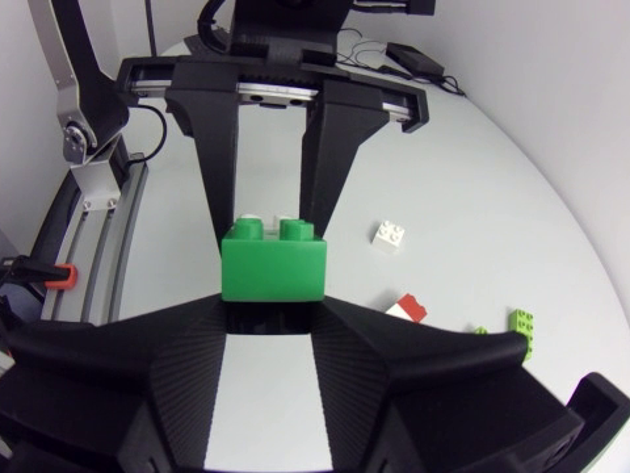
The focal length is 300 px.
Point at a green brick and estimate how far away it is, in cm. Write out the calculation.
Pixel: (272, 262)
Edges: (222, 260), (326, 260)
Apparent size = 326 - 222 = 104 px
Physical size ≈ 3.2 cm
Depth = focal length × physical size / apparent size = 300 × 3.2 / 104 = 9.2 cm
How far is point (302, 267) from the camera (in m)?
0.09
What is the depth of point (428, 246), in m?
0.36
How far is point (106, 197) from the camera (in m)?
0.34
